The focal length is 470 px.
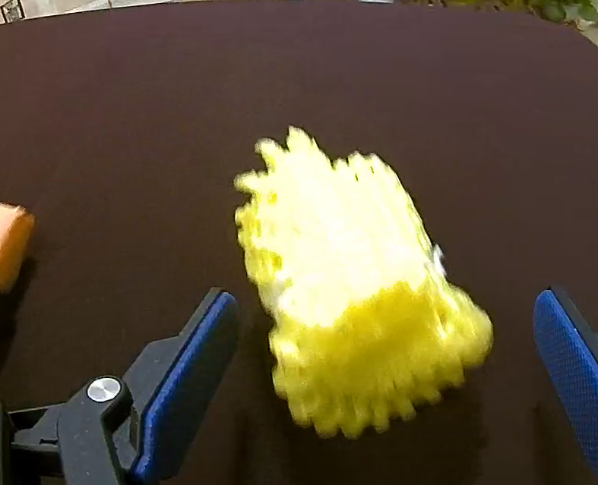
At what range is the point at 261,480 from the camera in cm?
11.9

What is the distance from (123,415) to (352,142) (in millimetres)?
147

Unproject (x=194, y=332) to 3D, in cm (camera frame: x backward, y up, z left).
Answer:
(-10.0, -2.0, 2.3)

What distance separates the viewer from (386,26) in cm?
24.9

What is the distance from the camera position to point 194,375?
0.307ft

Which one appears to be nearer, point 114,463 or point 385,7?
point 114,463

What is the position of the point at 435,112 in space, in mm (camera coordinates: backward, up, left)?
(-198, 58, -61)

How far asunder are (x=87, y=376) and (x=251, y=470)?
0.206ft

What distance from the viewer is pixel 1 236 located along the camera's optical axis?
15.3 cm

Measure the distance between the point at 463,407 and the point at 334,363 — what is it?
0.050 m

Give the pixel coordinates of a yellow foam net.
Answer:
(356, 285)

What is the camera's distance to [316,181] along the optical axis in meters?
0.121

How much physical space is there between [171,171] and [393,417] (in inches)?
5.17

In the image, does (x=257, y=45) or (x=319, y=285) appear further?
(x=257, y=45)

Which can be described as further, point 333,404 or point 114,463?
point 333,404

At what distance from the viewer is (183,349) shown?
0.310ft

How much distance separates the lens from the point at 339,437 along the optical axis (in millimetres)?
124

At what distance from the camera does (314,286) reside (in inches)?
4.08
